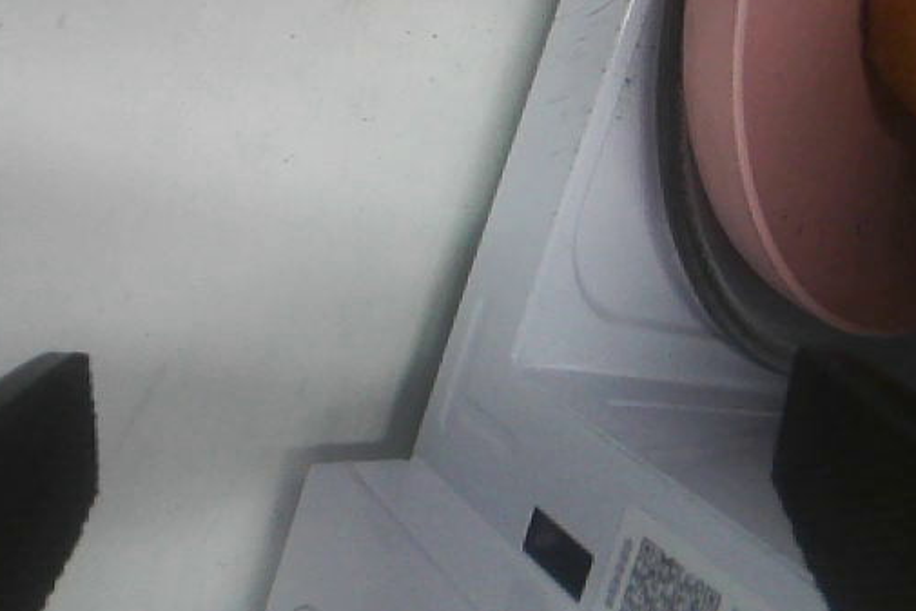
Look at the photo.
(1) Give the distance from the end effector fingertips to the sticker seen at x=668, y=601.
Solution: Right now, the sticker seen at x=668, y=601 is 6.8 cm from the gripper tips.
